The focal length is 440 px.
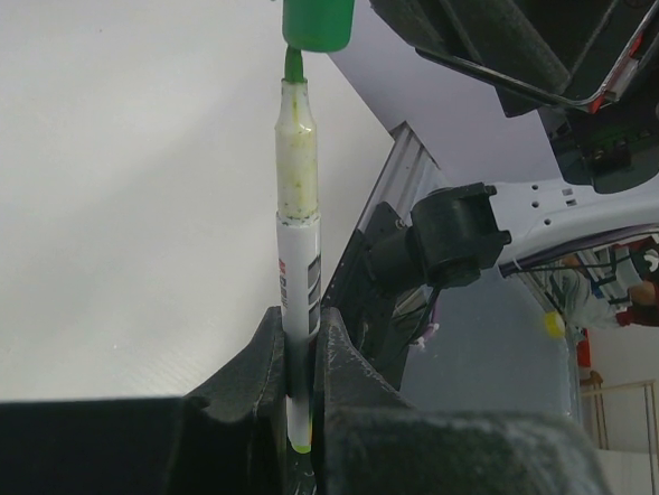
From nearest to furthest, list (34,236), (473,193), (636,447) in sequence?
1. (34,236)
2. (473,193)
3. (636,447)

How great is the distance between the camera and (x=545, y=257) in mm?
699

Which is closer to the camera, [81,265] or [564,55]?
[564,55]

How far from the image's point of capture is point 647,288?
1186mm

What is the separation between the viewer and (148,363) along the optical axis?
0.289 metres

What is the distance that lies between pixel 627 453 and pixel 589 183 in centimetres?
232.6

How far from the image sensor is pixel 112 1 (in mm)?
369

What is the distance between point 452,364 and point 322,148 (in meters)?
0.310

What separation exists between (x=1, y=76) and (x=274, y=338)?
0.979 ft

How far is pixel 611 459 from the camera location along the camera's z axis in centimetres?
200.3

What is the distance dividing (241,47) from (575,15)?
0.436 m

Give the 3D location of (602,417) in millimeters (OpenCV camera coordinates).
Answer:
(1402, 870, 2210)

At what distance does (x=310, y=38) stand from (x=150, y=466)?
0.189ft

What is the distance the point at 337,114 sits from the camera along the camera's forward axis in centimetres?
56.5

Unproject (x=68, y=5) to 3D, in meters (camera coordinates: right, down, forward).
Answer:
(-0.205, -0.190, 0.337)

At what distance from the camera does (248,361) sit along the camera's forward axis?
0.096 m

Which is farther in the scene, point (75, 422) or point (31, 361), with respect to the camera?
point (31, 361)

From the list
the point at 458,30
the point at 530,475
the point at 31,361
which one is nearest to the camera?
the point at 530,475

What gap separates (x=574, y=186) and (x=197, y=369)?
0.352 meters

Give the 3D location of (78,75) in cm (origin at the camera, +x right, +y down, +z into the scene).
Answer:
(-18.9, -12.9, 32.3)

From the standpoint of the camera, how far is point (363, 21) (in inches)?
23.71

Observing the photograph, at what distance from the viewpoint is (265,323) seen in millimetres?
125

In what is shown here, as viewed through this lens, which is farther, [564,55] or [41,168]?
[41,168]
